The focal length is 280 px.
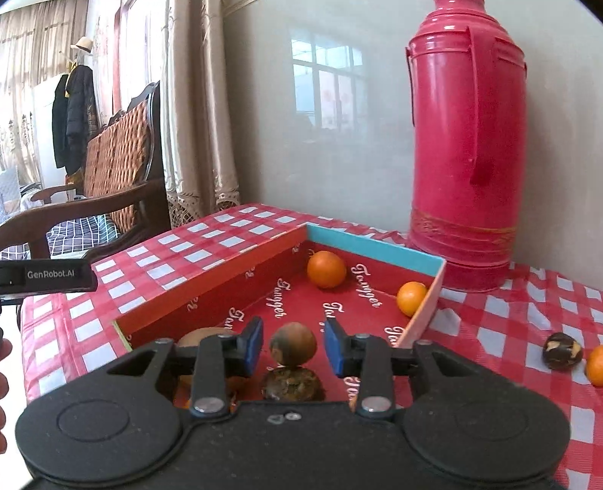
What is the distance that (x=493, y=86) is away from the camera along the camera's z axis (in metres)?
0.174

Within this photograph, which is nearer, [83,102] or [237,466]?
[237,466]

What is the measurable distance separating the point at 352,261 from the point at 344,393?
15.6 centimetres

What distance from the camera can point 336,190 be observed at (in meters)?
0.541

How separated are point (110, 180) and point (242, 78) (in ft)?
2.601

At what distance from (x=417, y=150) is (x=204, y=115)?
1.706 feet

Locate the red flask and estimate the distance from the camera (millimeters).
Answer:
(468, 151), 228 millimeters

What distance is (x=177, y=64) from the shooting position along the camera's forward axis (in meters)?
0.520

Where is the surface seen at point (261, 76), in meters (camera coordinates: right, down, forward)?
(-0.088, -0.386, 0.562)

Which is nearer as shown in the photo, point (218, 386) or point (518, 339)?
point (218, 386)

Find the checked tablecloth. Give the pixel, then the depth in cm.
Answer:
(510, 326), 21.7 cm

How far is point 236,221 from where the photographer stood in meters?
0.526

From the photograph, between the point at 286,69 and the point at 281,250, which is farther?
the point at 286,69

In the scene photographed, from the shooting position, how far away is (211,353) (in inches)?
3.04

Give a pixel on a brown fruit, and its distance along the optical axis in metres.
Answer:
[293, 344], 0.165 metres

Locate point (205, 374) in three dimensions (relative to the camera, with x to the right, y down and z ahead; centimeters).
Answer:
(-2.5, 3.4, 6.6)

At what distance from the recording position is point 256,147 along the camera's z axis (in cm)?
64.5

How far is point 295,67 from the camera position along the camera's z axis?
0.502 meters

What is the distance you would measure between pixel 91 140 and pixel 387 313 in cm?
215.4

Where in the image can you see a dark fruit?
[562,350]

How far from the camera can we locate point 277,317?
10.36 inches
